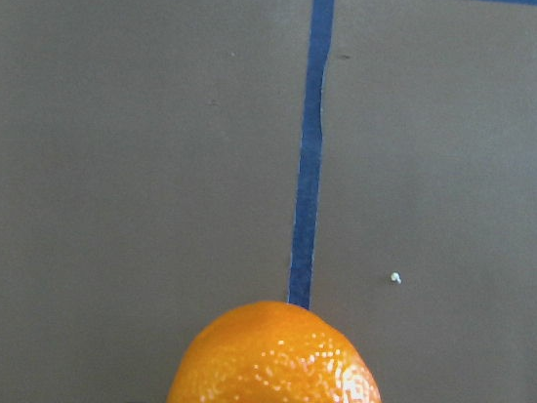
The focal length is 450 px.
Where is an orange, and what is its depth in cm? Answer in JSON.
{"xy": [267, 351], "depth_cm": 14.5}
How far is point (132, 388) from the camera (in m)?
0.191
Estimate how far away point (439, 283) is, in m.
0.195
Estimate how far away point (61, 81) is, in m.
0.204
